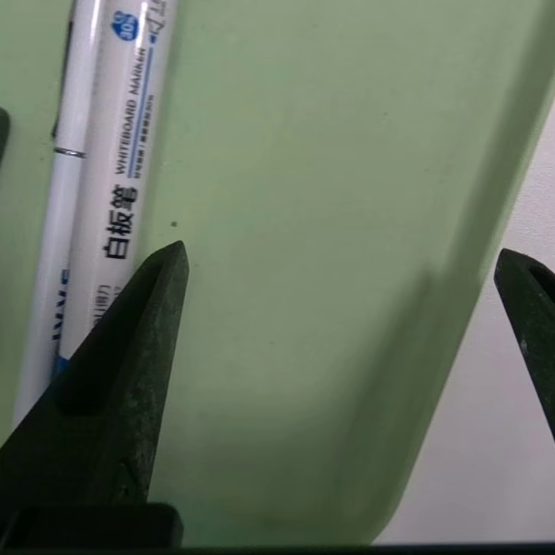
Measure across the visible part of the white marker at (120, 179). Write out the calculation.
Real size ≈ 1.5 cm
Edge pixels: (84, 175), (145, 183)
Size in pixels = √((145 − 84)² + (183 − 175)²) = 62 px
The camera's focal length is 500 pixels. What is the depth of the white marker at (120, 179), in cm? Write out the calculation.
Distance from the camera = focal length × real size ÷ size in pixels = 500 × 1.5 ÷ 62 = 12.1 cm
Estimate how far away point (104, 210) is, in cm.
13.0
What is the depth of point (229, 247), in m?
0.14
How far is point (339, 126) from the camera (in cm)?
13.9
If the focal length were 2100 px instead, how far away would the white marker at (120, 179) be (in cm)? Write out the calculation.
Distance from the camera = focal length × real size ÷ size in pixels = 2100 × 1.5 ÷ 62 = 50.8 cm
